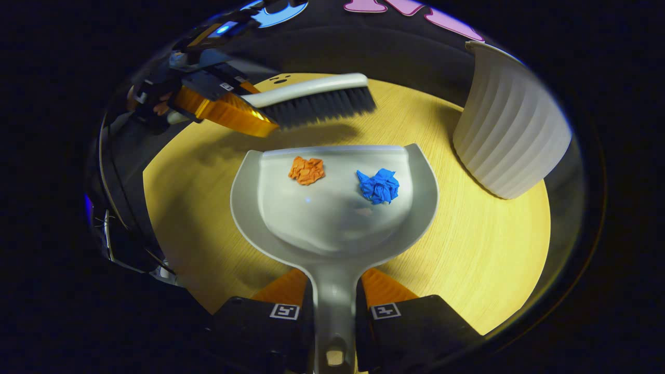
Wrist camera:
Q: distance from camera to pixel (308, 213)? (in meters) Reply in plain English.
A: Looking through the camera, pixel (308, 213) is about 0.165 m away.
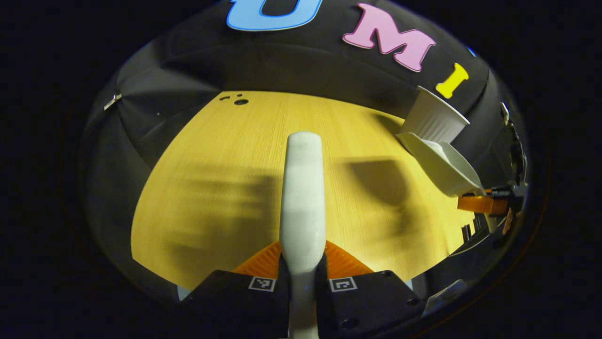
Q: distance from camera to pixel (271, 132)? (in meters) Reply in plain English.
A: Looking through the camera, pixel (271, 132) is about 0.372 m away.
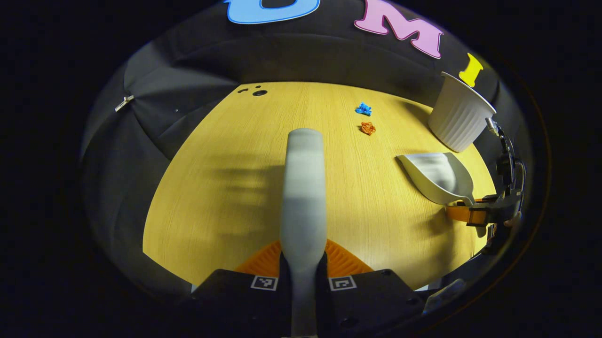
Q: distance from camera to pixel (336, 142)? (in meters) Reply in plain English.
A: Looking through the camera, pixel (336, 142) is about 0.305 m away.
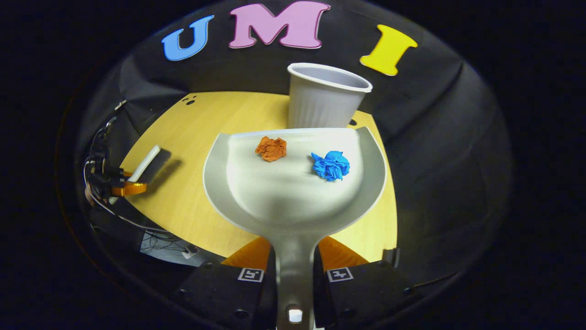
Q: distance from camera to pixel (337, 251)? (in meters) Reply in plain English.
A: Looking through the camera, pixel (337, 251) is about 0.091 m away.
